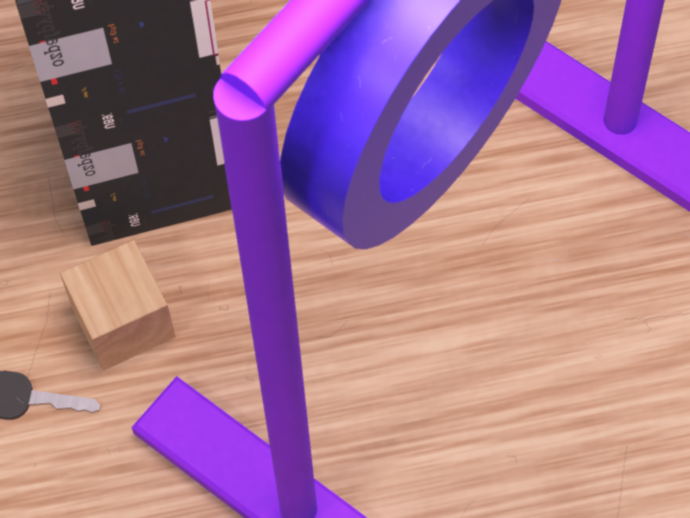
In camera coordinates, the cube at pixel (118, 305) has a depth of 84 centimetres.
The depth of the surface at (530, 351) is 87 centimetres.
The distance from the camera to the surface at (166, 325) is 86 centimetres.
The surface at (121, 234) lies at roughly 89 centimetres from the camera.
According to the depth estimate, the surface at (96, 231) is 88 centimetres from the camera.
